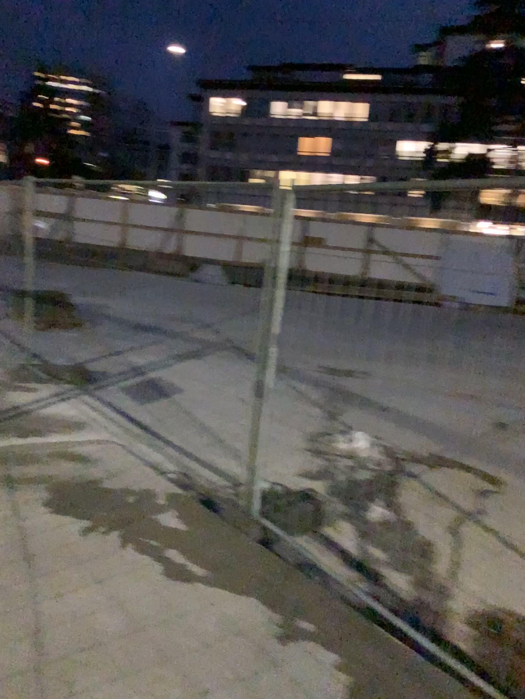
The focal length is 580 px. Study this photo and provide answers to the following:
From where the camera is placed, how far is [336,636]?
230cm

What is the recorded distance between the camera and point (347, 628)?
2371mm

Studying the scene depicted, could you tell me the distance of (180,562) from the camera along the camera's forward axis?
2.73m

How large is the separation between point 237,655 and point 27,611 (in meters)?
0.85

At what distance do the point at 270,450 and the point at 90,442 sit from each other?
4.45 feet

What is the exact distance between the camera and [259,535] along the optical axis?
10.1 feet

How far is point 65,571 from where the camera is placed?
2590mm

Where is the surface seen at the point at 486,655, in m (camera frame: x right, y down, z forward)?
(0.97, 1.35, 2.50)

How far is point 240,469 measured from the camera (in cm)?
403

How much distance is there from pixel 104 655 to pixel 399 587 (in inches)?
59.6

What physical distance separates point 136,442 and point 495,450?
2.91m

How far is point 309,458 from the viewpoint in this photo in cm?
439

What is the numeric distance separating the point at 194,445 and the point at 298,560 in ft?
5.40

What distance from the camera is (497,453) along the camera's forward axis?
15.6ft

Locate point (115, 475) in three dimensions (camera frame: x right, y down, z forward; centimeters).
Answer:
(-95, 86, 375)

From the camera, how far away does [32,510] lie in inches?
125

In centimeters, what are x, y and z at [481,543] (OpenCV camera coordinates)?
(131, 120, 346)
